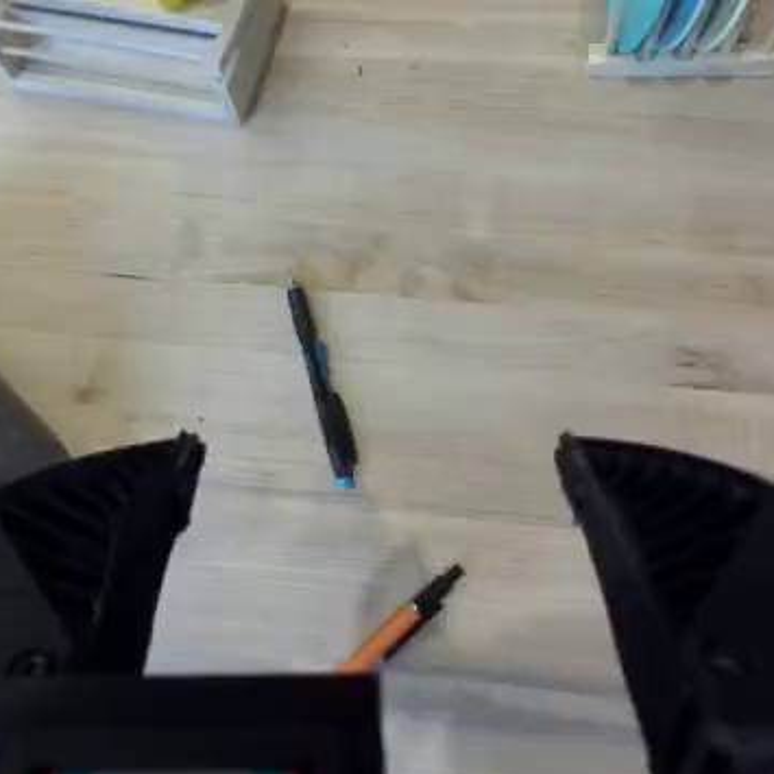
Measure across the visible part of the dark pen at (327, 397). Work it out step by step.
Real span: about 13.8 cm
Endpoints: (298, 283), (351, 487)
Apparent span = sqrt((351 - 298)^2 + (487 - 283)^2) = 211 px
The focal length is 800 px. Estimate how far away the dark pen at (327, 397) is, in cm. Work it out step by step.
Distance = focal length * real span / apparent span = 800 * 13.8 / 211 = 52.3 cm
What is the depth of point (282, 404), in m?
0.503
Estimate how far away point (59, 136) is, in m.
0.577
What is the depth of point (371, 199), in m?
0.543
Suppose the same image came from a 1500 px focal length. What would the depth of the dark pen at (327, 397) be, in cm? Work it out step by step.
Distance = focal length * real span / apparent span = 1500 * 13.8 / 211 = 98.1 cm
